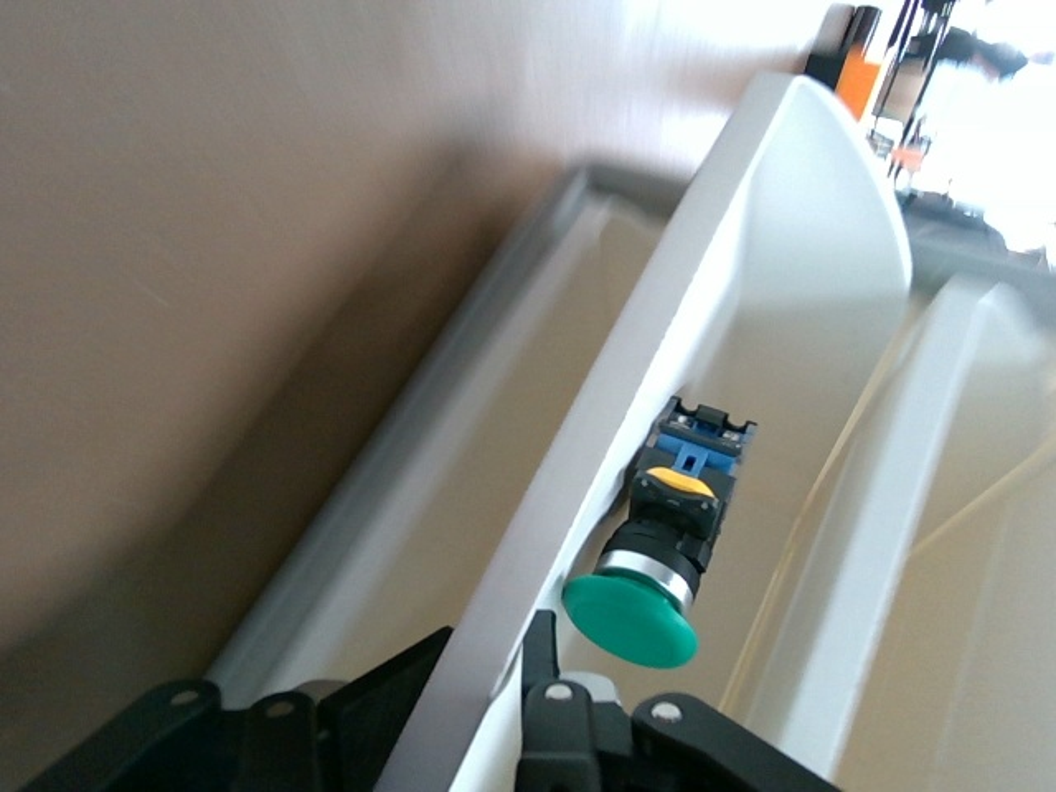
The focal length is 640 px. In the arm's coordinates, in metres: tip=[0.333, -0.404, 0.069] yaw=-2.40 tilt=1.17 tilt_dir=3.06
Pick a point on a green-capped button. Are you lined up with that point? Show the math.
Green-capped button: pixel (624, 614)
Where the gripper would land if lowered vertically: (292, 519)
Offset right in the picture ≈ 0.023 m
Offset up in the picture ≈ 0.005 m (as if seen from straight overhead; perspective puts the point's pixel below the landing spot)
Picture right, in the arm's axes = (cos(yaw), sin(yaw)) = (cos(-2.40), sin(-2.40)) = (-0.737, -0.675)
Picture up, in the arm's axes = (-sin(yaw), cos(yaw)) = (0.675, -0.737)
Move = offset right × picture right + offset up × picture up = 0.023 × (-0.737, -0.675) + 0.005 × (0.675, -0.737) = (-0.014, -0.019) m
Goal = tip + move = (0.333, -0.404) + (-0.014, -0.019) = (0.319, -0.423) m
Length of the move = √((-0.014)² + (-0.019)²) = 0.024 m
Lined up (within 0.02 m)? 0.024 ≥ 0.02, so no
